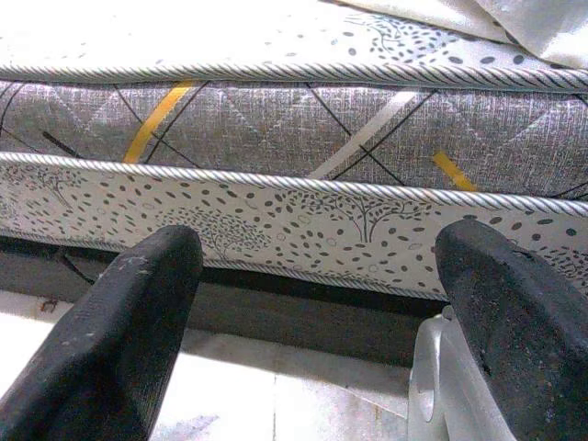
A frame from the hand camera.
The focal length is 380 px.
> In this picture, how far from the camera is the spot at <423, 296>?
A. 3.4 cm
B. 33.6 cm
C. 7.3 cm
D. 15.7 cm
B. 33.6 cm
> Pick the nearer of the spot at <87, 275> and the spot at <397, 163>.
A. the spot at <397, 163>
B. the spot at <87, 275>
A. the spot at <397, 163>
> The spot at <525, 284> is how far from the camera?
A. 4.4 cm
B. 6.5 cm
B. 6.5 cm
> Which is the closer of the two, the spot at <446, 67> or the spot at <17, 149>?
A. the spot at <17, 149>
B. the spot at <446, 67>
B. the spot at <446, 67>
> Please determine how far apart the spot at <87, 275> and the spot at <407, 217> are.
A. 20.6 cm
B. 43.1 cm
B. 43.1 cm
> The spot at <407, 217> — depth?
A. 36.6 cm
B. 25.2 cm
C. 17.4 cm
B. 25.2 cm
